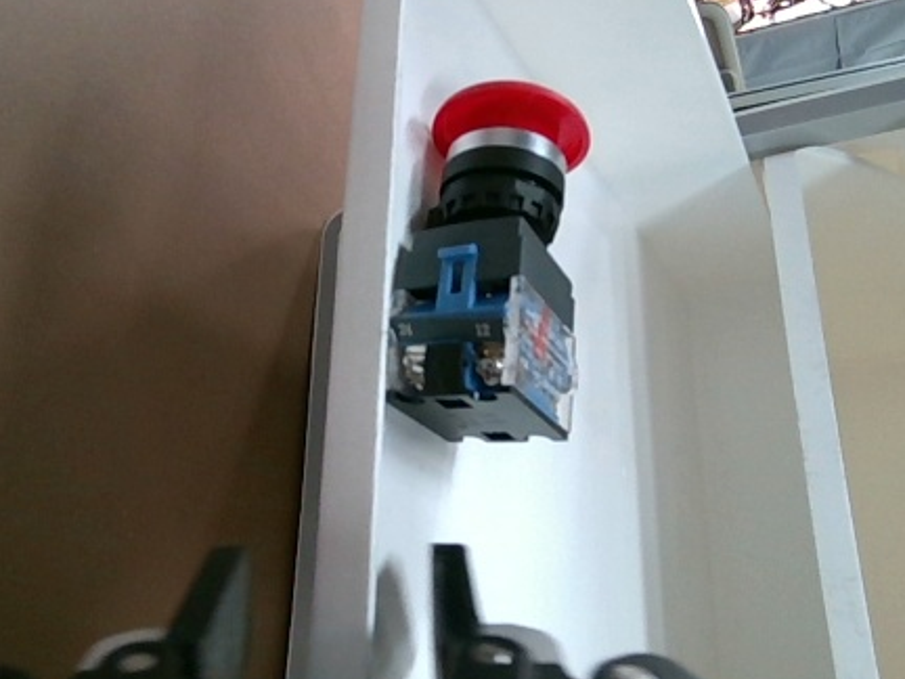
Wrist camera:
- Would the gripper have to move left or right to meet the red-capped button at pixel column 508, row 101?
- right
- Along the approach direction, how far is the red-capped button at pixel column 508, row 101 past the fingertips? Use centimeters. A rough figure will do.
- approx. 4 cm
